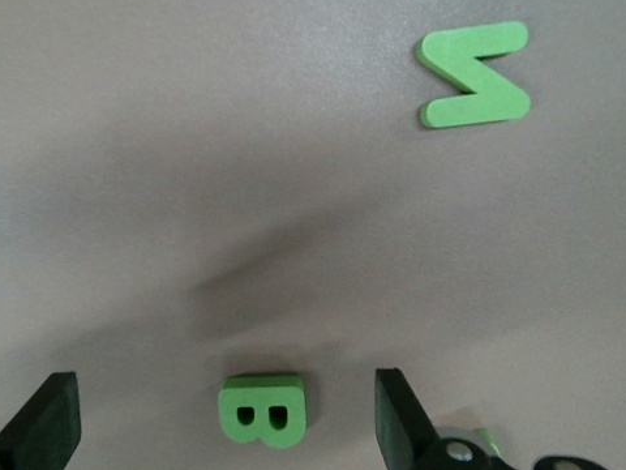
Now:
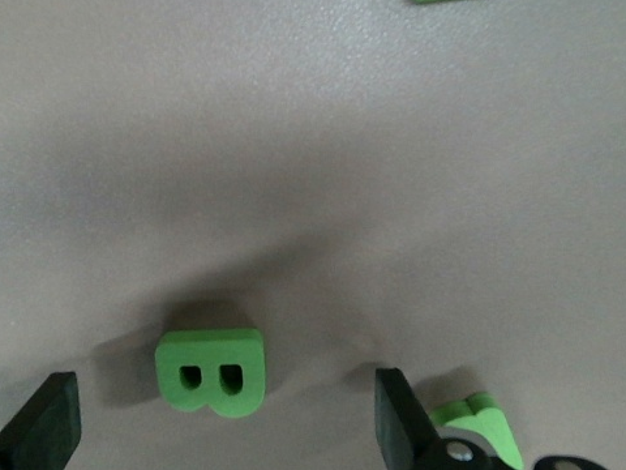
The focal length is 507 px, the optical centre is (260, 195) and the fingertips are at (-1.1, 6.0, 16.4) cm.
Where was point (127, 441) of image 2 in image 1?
[190, 464]
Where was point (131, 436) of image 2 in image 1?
[193, 460]
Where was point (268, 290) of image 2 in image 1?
[306, 343]
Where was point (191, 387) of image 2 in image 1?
[246, 423]
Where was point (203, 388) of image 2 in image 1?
[255, 424]
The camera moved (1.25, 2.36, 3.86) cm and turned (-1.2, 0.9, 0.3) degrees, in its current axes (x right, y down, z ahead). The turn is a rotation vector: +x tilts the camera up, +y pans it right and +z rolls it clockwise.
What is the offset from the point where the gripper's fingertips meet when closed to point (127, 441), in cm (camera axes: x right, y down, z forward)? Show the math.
Same point in image 1: (190, 464)
Lens distortion: small
Without the rotation = (190, 464) rotated by (1.2, -0.9, -0.3) degrees = (184, 452)
Parallax in x = 184 - 127 = 57 px
Pixels from centre = 184 - 260 = -76 px
Depth = (focal length * move right - pixels from centre * move ahead) / parallax = (507 * 1.25 - (-76) * 3.86) / 57 = (633.75 - (-293.36)) / 57 = 927.11 / 57 = 16.3 cm
Right of the camera = (x - centre x) * depth / focal length = (127 - 260) * 16.3 / 507 = -4.3 cm
Down from the camera = (y - centre y) * depth / focal length = (441 - 195) * 16.3 / 507 = 7.9 cm
Offset = (right, down, depth) - fingertips = (-4.3, 7.9, 16.3) - (-1.1, 6.0, 16.4) = (-3.2, 1.9, -0.1) cm
Between the fingers? no
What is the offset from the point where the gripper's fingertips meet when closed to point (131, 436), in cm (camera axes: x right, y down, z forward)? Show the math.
Same point in image 1: (193, 460)
Lens distortion: small
Without the rotation = (193, 460) rotated by (1.2, -0.9, -0.3) degrees = (187, 448)
Parallax in x = 187 - 131 = 56 px
Pixels from centre = 187 - 260 = -73 px
Depth = (focal length * move right - pixels from centre * move ahead) / parallax = (507 * 1.25 - (-73) * 3.86) / 56 = (633.75 - (-281.78)) / 56 = 915.53 / 56 = 16.3 cm
Right of the camera = (x - centre x) * depth / focal length = (131 - 260) * 16.3 / 507 = -4.1 cm
Down from the camera = (y - centre y) * depth / focal length = (436 - 195) * 16.3 / 507 = 7.7 cm
Offset = (right, down, depth) - fingertips = (-4.1, 7.7, 16.3) - (-1.1, 6.0, 16.4) = (-3.0, 1.7, -0.1) cm
Between the fingers? no
